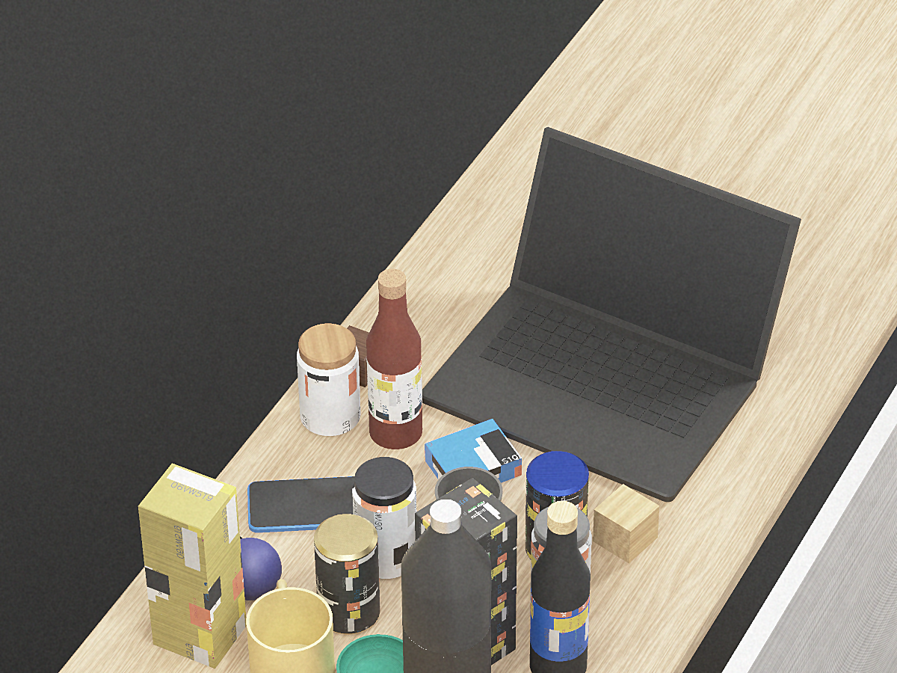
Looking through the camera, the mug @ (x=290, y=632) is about 3.21 m away.
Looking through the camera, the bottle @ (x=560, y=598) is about 3.09 m away.
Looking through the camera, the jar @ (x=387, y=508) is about 3.21 m away.
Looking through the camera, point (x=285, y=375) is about 4.60 m away.
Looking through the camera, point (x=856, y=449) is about 4.48 m away.
